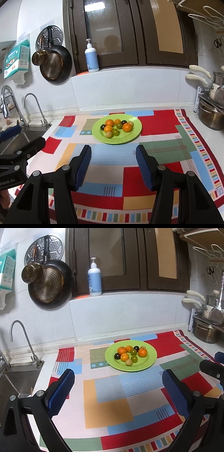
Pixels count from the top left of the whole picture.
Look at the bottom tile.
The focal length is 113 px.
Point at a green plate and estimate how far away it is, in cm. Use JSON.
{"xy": [149, 363], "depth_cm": 40.6}
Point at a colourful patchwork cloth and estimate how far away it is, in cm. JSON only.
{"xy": [109, 403], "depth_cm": 28.6}
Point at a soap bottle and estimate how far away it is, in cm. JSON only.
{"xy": [94, 278], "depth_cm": 44.0}
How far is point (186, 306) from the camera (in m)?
0.611
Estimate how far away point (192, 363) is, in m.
0.399
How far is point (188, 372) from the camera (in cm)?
36.1
